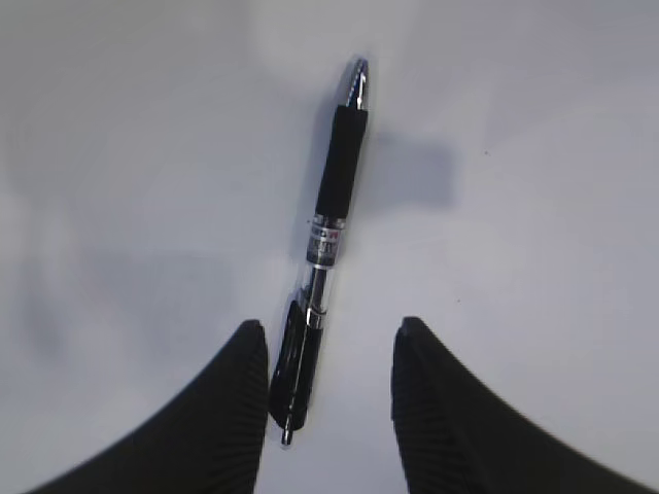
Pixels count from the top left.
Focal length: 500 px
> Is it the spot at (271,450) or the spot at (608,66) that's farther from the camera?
Farther: the spot at (271,450)
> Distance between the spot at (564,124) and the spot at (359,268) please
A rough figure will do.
approx 9 centimeters
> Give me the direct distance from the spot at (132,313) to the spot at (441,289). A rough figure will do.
I'd say 12 centimeters.
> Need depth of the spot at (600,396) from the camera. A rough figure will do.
It's 20 centimeters away.
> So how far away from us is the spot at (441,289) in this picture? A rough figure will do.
Somewhere near 19 centimeters.
